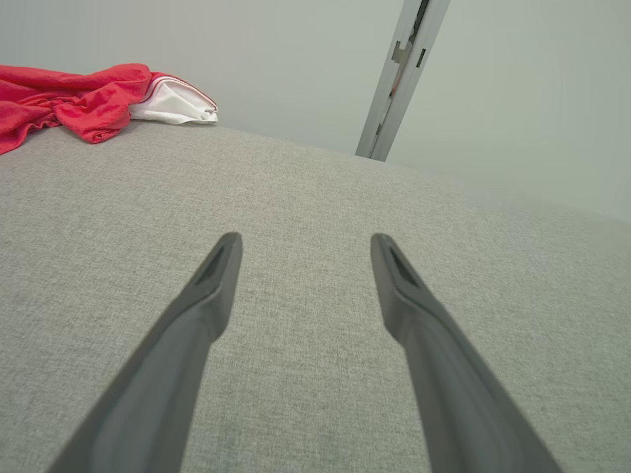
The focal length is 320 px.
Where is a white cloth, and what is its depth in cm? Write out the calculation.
Pixel: (175, 104)
Opposite edges: (172, 124), (178, 78)
Span in pixels = sqrt((178 - 172)**2 + (124 - 78)**2) = 46 px
True span ~ 6.3 cm
Distance from the camera = focal length * true span / span in pixels = 320 * 6.3 / 46 = 43.8 cm
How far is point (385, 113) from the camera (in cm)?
71.3
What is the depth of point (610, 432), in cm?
18.6
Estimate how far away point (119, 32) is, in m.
0.62
